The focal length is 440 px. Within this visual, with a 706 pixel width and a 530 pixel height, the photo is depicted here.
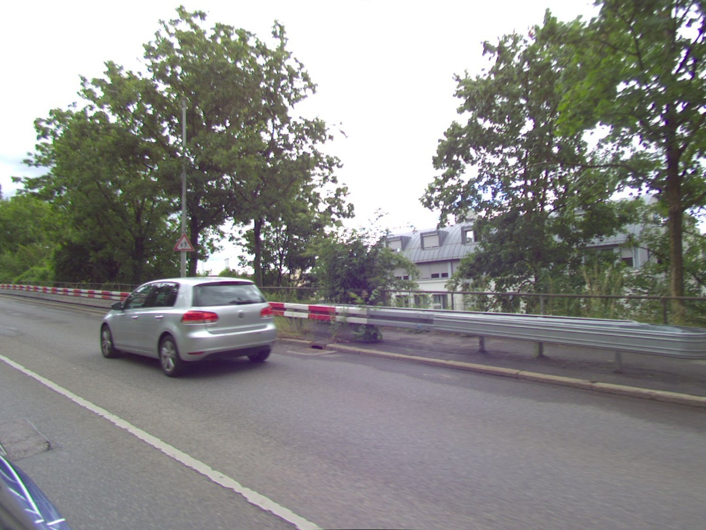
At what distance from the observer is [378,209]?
11772 millimetres

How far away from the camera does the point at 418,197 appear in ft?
67.0

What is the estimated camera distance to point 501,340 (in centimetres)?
853

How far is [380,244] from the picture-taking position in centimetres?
1161

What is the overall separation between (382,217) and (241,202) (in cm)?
892

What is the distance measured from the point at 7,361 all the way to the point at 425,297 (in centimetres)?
948

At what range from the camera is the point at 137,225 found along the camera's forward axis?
27.7 metres

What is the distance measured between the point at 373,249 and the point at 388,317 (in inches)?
159

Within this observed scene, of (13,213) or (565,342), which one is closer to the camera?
(565,342)

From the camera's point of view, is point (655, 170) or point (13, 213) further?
point (13, 213)

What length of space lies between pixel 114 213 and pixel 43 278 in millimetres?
15335

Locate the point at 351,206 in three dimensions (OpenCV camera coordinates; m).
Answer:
(-0.03, -3.64, 28.41)

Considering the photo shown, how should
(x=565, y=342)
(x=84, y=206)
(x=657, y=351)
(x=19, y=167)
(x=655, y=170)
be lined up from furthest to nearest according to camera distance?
(x=19, y=167), (x=84, y=206), (x=655, y=170), (x=565, y=342), (x=657, y=351)

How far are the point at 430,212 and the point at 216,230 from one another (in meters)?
12.9

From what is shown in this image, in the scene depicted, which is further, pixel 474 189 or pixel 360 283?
pixel 474 189

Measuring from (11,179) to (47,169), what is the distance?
146 inches

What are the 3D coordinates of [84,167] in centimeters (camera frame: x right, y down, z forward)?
(-1428, -506, 2407)

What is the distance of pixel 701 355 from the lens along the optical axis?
16.8 feet

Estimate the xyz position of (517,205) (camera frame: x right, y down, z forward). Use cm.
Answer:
(628, -220, 1659)

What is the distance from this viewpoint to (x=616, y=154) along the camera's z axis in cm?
1072

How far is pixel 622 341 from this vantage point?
565cm

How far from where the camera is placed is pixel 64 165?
26.4 m

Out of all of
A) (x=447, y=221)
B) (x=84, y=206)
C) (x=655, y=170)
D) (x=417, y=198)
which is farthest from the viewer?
(x=84, y=206)
